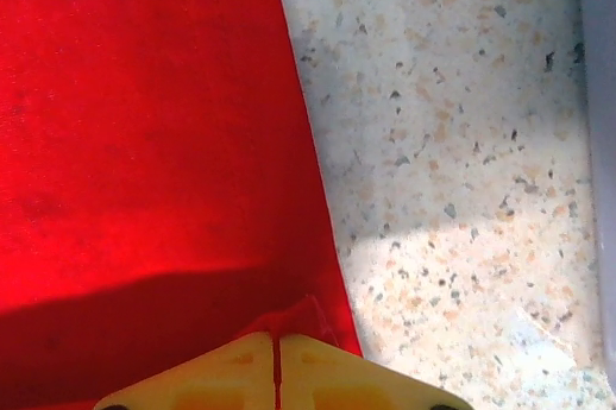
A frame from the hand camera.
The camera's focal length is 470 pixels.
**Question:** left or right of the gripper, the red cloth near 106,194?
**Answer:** left

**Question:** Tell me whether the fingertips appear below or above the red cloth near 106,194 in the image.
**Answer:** below

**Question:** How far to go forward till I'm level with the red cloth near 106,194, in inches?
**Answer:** 1.2

